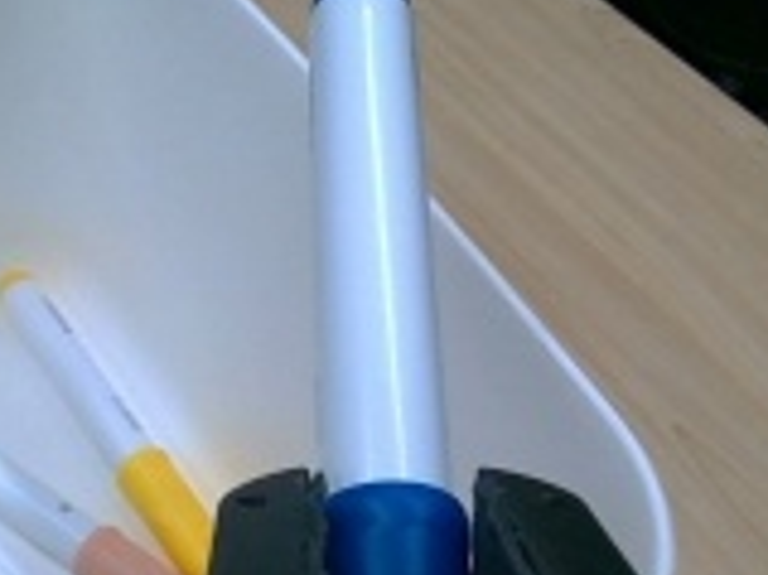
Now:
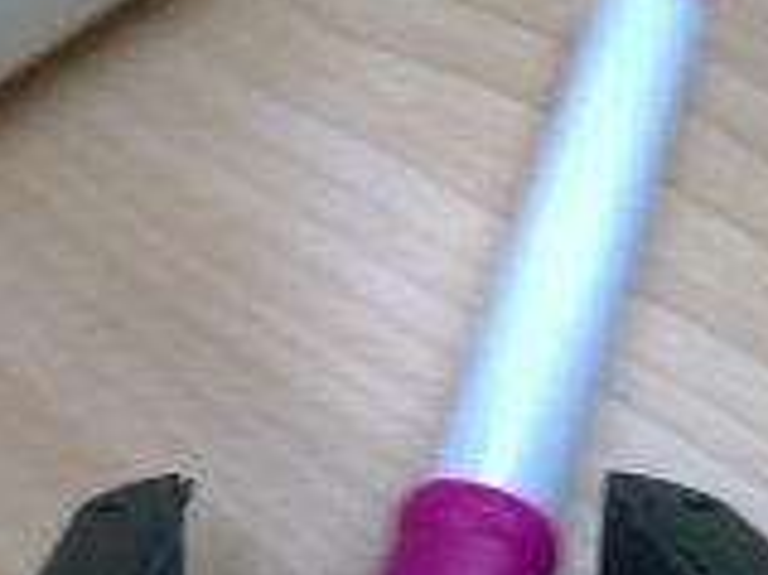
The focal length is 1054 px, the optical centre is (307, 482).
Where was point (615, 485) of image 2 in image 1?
on the gripper
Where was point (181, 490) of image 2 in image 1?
on the gripper
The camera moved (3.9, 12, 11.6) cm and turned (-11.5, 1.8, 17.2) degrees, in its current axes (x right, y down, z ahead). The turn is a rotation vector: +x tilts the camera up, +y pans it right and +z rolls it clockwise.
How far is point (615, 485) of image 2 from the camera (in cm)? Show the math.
In image 1: it moves with the camera, so can't triangulate
Depth by eye: about 8.8 cm
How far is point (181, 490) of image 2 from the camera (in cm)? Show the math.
In image 1: it moves with the camera, so can't triangulate
Depth by eye: about 8.9 cm
